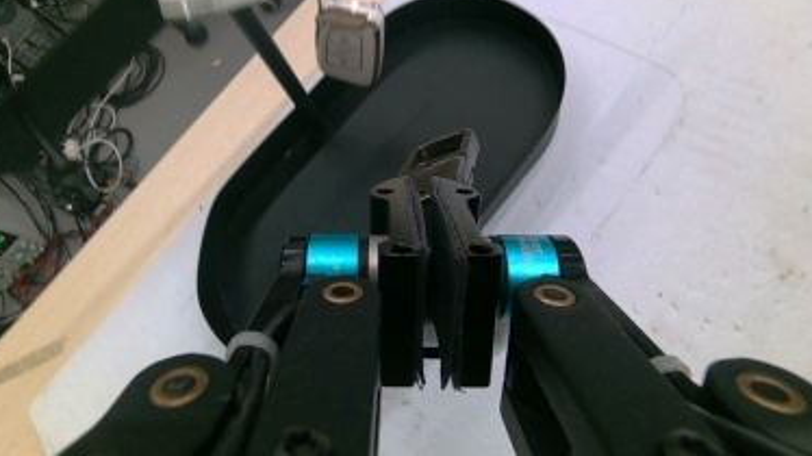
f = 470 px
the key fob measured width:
0.036 meters
